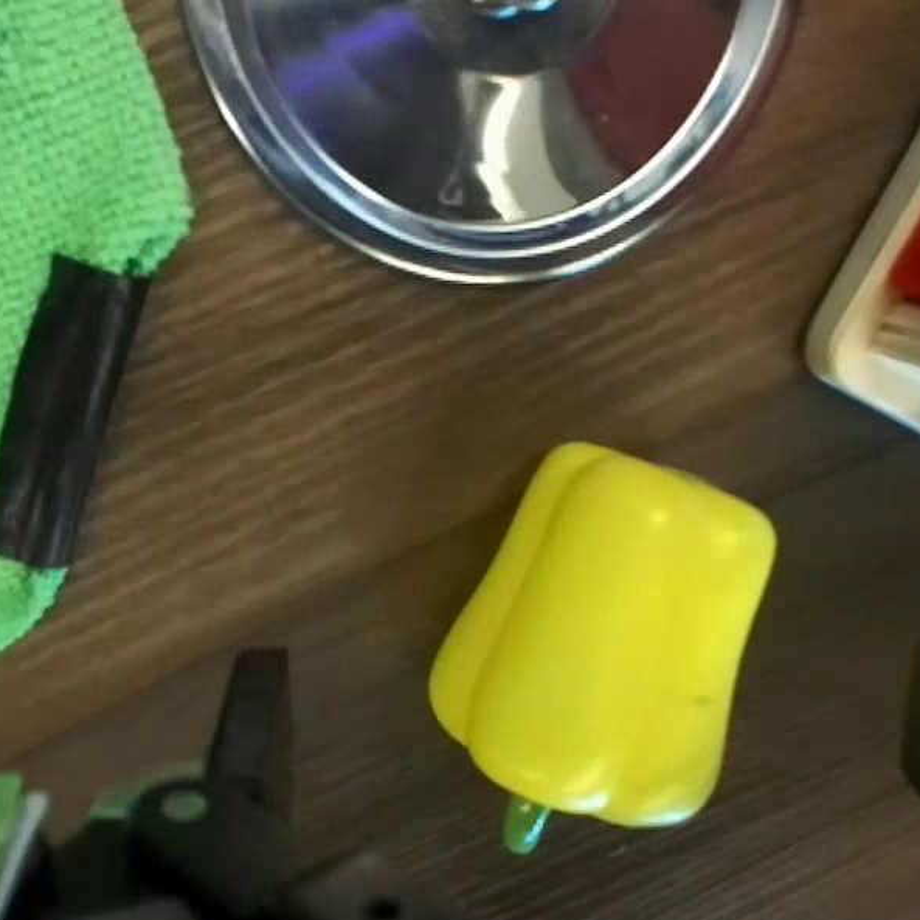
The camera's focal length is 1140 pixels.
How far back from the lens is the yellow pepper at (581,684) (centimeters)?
I'd estimate 17.4 centimeters.
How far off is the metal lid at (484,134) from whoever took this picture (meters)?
Roughly 0.177 meters from the viewpoint.
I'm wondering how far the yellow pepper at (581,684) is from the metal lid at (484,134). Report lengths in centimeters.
8.7 centimeters or so.
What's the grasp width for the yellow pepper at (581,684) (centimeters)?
4.6 centimeters, roughly.
